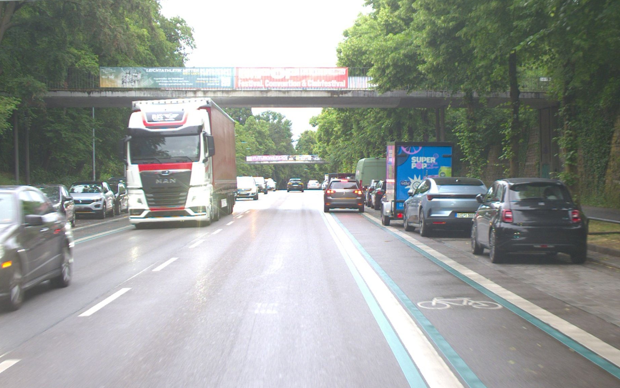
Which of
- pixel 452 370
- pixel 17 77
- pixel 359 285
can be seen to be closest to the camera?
pixel 452 370

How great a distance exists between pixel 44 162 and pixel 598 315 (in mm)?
56738

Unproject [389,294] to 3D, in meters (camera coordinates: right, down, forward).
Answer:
(1.05, 1.30, 15.20)

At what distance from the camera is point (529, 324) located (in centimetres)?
1210

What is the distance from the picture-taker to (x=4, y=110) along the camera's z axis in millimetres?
40149

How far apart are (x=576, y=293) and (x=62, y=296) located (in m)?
6.83

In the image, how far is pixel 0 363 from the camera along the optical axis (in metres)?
9.54

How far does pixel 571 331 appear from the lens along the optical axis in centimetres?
1162

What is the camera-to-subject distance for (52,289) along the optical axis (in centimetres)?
1588

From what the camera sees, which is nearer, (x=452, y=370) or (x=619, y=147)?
(x=452, y=370)

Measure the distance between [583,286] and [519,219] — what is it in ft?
12.4

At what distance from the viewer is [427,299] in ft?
47.9

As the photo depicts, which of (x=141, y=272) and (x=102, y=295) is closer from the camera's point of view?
(x=102, y=295)

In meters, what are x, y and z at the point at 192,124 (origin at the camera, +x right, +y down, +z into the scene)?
(-3.68, -2.15, 36.20)

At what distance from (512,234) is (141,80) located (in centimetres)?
3359

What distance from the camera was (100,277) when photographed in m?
17.8

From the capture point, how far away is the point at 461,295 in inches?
603

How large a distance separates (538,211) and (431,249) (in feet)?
15.5

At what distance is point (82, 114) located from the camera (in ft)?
203

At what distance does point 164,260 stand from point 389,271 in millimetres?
4413

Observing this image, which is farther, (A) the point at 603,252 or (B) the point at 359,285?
(A) the point at 603,252

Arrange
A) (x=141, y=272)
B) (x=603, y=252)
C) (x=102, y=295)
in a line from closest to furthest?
1. (x=102, y=295)
2. (x=141, y=272)
3. (x=603, y=252)

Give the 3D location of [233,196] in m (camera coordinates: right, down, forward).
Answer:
(-3.06, 0.11, 46.02)
